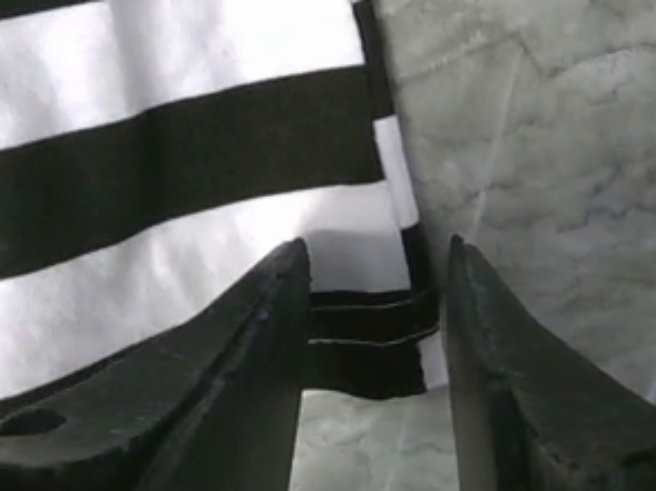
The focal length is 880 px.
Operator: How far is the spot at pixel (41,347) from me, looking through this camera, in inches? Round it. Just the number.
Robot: 6
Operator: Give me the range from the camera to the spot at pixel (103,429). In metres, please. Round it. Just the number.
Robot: 0.08
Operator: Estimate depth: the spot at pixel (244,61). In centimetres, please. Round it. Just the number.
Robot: 14
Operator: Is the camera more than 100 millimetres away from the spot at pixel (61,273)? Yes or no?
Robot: yes
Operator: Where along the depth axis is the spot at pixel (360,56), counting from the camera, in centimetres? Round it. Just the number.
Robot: 14
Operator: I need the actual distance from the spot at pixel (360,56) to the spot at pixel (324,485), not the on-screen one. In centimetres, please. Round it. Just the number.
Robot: 8
